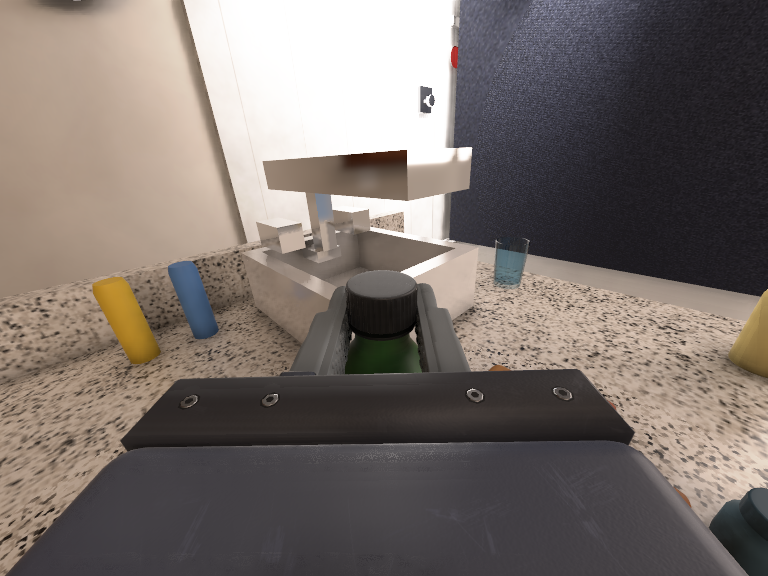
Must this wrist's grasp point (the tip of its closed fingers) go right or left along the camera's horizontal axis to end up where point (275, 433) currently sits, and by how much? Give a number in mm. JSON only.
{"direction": "left", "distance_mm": 23}

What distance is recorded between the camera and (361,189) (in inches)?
11.02

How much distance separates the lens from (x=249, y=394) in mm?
72

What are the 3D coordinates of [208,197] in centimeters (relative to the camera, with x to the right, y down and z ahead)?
(-62.7, -32.3, 99.7)

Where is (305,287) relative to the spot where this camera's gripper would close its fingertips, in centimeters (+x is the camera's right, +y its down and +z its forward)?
(-9.4, -0.8, 17.1)

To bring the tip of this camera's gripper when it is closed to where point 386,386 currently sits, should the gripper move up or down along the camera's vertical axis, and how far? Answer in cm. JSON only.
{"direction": "down", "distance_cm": 1.8}

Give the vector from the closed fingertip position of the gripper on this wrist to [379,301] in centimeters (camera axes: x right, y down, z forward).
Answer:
(-0.2, -0.1, -4.6)

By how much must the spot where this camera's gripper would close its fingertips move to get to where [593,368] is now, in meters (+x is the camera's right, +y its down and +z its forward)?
(0.255, 0.091, 0.176)

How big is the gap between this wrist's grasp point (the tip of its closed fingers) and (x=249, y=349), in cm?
32.7

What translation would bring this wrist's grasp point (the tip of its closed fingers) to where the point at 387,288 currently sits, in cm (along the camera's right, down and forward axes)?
(0.2, -0.7, -3.8)

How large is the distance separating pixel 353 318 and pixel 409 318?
2.6cm

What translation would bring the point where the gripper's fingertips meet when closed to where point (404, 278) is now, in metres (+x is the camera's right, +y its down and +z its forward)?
(0.010, -0.012, -0.028)

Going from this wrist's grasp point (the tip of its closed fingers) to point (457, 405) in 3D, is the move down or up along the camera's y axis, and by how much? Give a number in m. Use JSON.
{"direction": "down", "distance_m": 0.020}

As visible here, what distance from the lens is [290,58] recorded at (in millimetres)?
1031

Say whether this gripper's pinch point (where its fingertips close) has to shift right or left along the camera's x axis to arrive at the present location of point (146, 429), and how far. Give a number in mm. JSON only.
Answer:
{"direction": "left", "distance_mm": 54}

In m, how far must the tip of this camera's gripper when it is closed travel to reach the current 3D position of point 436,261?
0.24

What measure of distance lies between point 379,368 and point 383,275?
4.5 centimetres

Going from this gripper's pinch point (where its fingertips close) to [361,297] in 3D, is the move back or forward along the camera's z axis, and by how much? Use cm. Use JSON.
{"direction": "back", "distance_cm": 4.4}

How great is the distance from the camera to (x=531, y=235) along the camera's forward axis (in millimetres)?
1534
